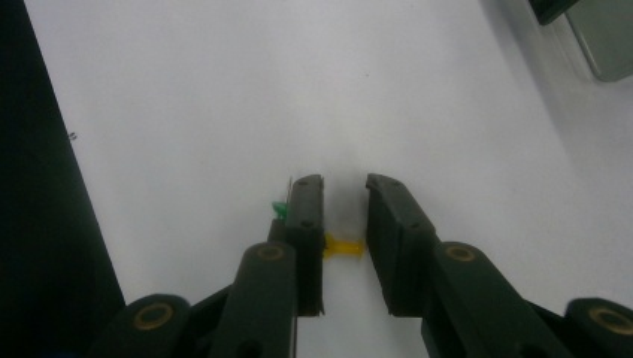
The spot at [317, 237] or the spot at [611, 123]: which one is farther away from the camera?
the spot at [611, 123]

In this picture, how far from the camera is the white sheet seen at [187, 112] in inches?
4.8in

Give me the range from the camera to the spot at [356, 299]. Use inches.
4.5in

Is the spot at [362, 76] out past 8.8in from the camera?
no

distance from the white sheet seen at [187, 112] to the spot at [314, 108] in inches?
1.9in

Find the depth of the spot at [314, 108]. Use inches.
4.5in

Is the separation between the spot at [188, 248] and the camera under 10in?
yes

